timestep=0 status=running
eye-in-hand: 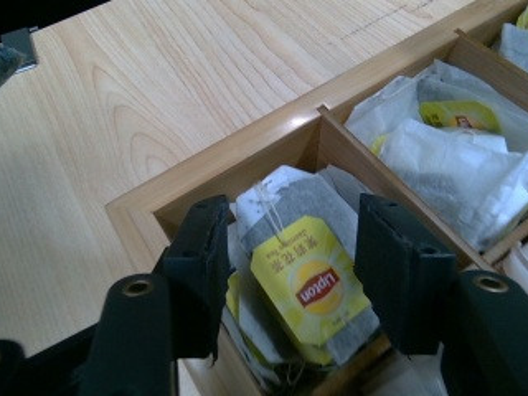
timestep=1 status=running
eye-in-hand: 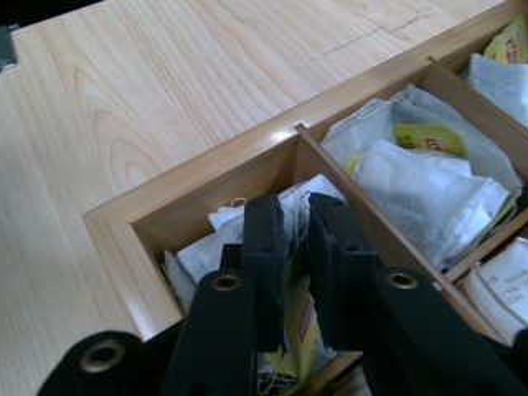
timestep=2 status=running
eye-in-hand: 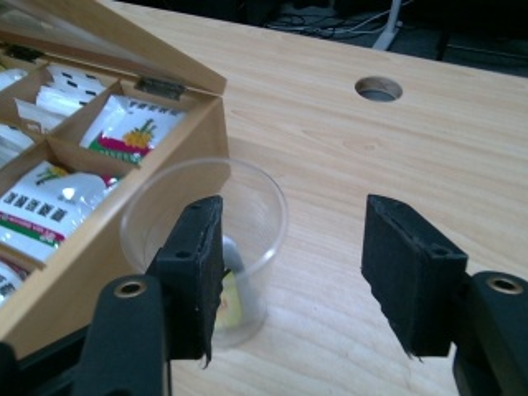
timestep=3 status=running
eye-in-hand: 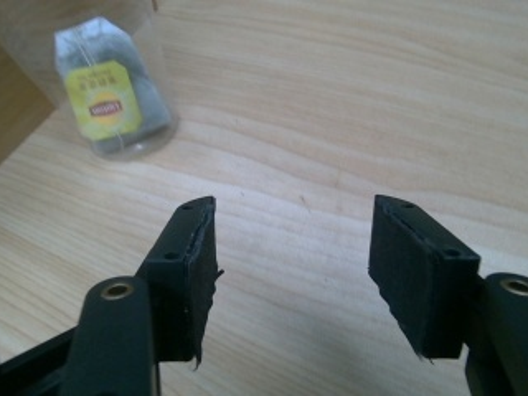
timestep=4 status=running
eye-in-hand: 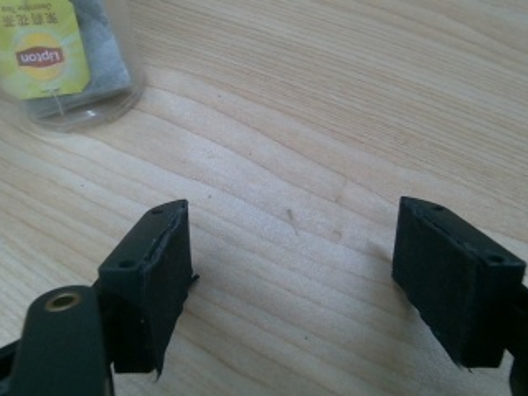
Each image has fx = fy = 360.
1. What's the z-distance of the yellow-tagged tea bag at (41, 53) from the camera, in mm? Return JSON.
{"result_mm": 122}
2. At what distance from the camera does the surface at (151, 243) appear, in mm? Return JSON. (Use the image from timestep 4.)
{"result_mm": 69}
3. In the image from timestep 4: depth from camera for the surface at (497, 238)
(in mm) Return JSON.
{"result_mm": 112}
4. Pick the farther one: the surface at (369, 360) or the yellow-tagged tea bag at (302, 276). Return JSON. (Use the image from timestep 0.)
{"result": "yellow-tagged tea bag at (302, 276)"}
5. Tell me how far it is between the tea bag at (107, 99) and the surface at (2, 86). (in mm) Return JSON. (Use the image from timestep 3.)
{"result_mm": 54}
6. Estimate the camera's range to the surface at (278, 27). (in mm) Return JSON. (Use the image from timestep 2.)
{"result_mm": 1922}
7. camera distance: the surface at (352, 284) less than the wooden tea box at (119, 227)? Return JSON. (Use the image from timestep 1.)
{"result": true}
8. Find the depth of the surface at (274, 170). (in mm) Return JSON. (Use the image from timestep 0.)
{"result_mm": 131}
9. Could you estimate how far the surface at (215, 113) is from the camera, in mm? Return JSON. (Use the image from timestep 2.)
{"result_mm": 240}
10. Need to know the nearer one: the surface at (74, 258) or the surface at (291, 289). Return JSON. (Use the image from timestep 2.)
{"result": "surface at (74, 258)"}
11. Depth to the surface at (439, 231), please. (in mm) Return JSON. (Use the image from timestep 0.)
{"result_mm": 104}
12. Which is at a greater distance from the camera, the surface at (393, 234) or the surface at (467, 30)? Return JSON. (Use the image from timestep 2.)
{"result": "surface at (467, 30)"}
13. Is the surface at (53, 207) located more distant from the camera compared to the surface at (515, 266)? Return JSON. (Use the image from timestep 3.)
{"result": true}
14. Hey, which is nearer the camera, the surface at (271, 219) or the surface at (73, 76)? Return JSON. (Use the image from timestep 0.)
{"result": "surface at (271, 219)"}
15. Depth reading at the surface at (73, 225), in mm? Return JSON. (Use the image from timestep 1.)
{"result_mm": 194}
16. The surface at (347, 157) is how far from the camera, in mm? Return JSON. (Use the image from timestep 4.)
{"result_mm": 128}
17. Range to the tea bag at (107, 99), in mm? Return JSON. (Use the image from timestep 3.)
{"result_mm": 166}
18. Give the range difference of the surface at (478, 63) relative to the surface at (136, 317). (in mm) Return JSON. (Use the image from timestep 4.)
{"result_mm": 92}
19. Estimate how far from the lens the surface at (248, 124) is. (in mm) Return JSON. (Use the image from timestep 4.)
{"result_mm": 136}
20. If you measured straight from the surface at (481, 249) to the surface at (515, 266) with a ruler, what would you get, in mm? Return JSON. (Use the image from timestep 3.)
{"result_mm": 13}
